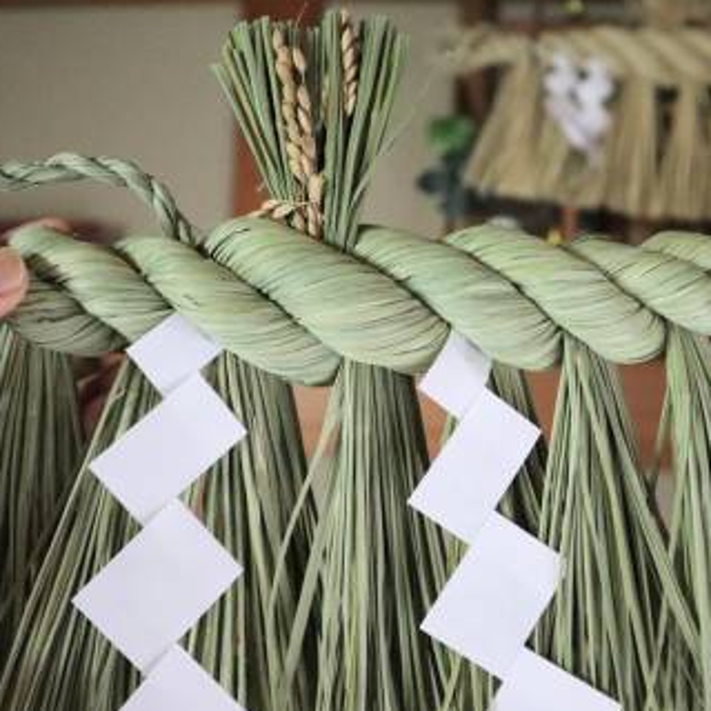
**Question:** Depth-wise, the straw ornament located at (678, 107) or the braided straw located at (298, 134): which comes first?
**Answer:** braided straw

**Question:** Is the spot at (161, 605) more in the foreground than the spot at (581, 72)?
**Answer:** yes

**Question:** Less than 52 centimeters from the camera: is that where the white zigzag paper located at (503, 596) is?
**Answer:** yes

